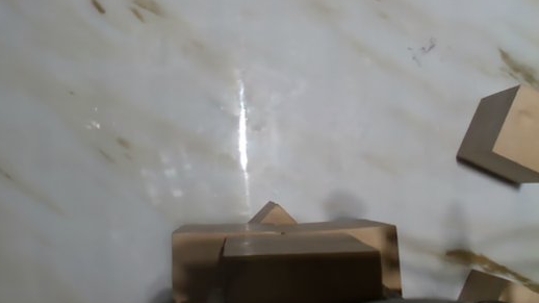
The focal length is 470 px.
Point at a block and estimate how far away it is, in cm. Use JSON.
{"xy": [498, 149], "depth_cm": 30.9}
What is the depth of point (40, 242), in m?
0.365
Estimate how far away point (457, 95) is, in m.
0.358
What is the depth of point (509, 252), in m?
0.356
